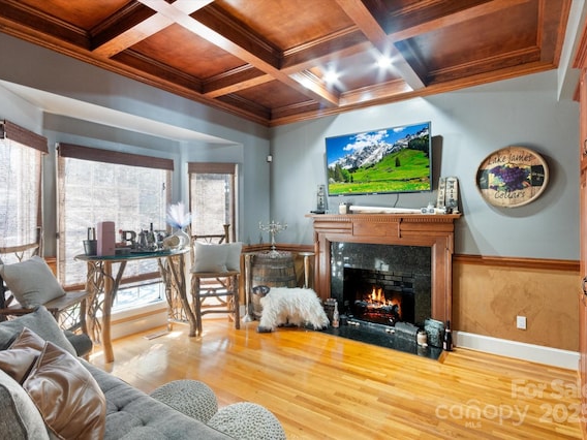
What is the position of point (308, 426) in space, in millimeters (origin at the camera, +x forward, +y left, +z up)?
(2010, -94, -1310)

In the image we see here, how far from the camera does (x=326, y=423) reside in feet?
6.67

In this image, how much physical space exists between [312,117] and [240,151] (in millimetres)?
1095

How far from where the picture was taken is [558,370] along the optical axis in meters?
2.80

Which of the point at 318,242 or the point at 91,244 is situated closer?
the point at 91,244

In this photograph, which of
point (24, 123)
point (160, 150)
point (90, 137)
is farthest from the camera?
point (160, 150)

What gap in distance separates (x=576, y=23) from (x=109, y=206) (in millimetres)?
4366

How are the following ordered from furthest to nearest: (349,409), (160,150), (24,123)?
(160,150) → (24,123) → (349,409)

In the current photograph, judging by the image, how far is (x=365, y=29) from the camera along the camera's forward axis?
91.9 inches

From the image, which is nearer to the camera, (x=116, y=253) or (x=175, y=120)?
(x=116, y=253)

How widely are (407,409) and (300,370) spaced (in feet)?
2.99

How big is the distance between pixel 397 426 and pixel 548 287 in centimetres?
200

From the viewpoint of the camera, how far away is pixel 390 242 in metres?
3.61

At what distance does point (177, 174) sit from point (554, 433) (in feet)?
14.7

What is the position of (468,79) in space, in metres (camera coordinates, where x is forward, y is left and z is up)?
(3.22, -1.76, 1.42)

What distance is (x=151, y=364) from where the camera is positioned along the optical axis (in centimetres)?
284

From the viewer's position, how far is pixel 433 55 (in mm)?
3011

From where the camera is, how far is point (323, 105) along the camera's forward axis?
4106 millimetres

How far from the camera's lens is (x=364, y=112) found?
389 centimetres

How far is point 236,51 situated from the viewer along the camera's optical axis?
263 cm

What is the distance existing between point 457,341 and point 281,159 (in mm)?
3144

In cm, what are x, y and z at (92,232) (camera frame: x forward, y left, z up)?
(303, 195, -12)
